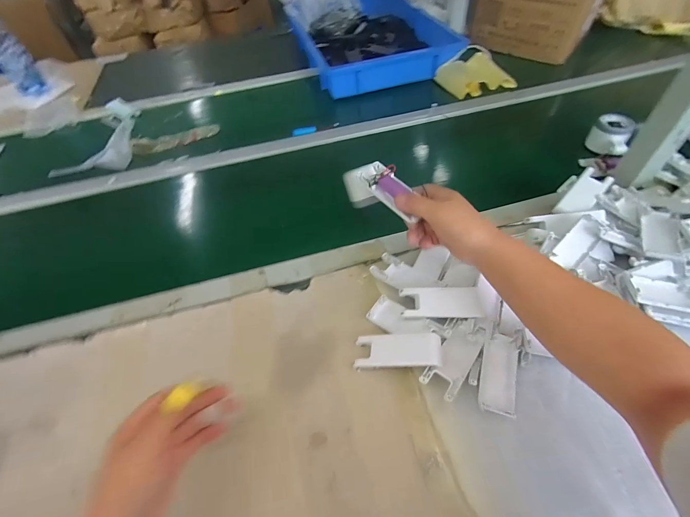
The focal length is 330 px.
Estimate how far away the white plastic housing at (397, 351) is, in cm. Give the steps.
Opposite edges: (355, 360), (441, 357)
Actual size ≈ 10.3 cm
Size in pixels = √((441 - 355)² + (360 - 357)²) = 86 px
Distance = focal length × actual size / size in pixels = 330 × 10.3 / 86 = 39.5 cm
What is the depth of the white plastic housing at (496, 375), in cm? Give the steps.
Opposite edges: (501, 334), (497, 413)
Actual size ≈ 9.0 cm
Size in pixels = √((501 - 497)² + (413 - 334)²) = 79 px
Distance = focal length × actual size / size in pixels = 330 × 9.0 / 79 = 37.6 cm
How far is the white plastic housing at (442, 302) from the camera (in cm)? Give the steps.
Opposite edges: (403, 313), (484, 311)
Actual size ≈ 10.0 cm
Size in pixels = √((484 - 403)² + (313 - 311)²) = 81 px
Distance = focal length × actual size / size in pixels = 330 × 10.0 / 81 = 40.7 cm
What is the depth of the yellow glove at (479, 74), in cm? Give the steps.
Opposite edges: (470, 45), (511, 89)
Actual size ≈ 14.9 cm
Size in pixels = √((511 - 470)² + (89 - 45)²) = 60 px
Distance = focal length × actual size / size in pixels = 330 × 14.9 / 60 = 82.0 cm
